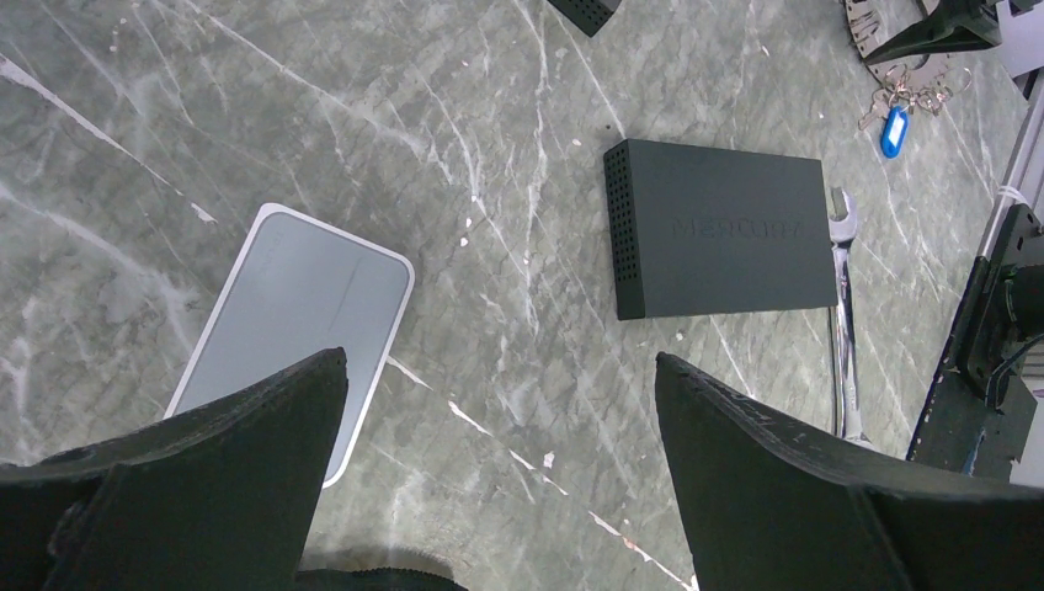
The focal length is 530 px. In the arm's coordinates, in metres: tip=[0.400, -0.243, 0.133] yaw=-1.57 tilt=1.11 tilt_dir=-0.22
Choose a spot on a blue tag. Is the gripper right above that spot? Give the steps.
Blue tag: pixel (893, 136)
Where the gripper would land: (412, 374)
Gap right in the image ≈ 0.385 m
Gap up in the image ≈ 0.202 m
Image right, in the arm's axes = (cos(yaw), sin(yaw)) = (cos(-1.57), sin(-1.57)) = (0.001, -1.000)
Image up, in the arm's axes = (-sin(yaw), cos(yaw)) = (1.000, 0.001)
Move = gap right × image right + gap up × image up = 0.385 × (0.001, -1.000) + 0.202 × (1.000, 0.001) = (0.202, -0.385) m
Goal = tip + move = (0.400, -0.243) + (0.202, -0.385) = (0.602, -0.628) m
Distance to move = √(0.202² + (-0.385)²) = 0.435 m
Lined up (within 0.02 m)? 0.435 ≥ 0.02, so no
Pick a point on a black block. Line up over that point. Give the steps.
Black block: pixel (719, 230)
Where the gripper would land: (412, 374)
Gap right in the image ≈ 0.171 m
Gap up in the image ≈ 0.086 m
Image right, in the arm's axes = (cos(yaw), sin(yaw)) = (cos(-1.57), sin(-1.57)) = (0.001, -1.000)
Image up, in the arm's axes = (-sin(yaw), cos(yaw)) = (1.000, 0.001)
Move = gap right × image right + gap up × image up = 0.171 × (0.001, -1.000) + 0.086 × (1.000, 0.001) = (0.086, -0.171) m
Goal = tip + move = (0.400, -0.243) + (0.086, -0.171) = (0.486, -0.414) m
Distance to move = √(0.086² + (-0.171)²) = 0.191 m
Lined up to begin with (within 0.02 m)? 0.191 ≥ 0.02, so no
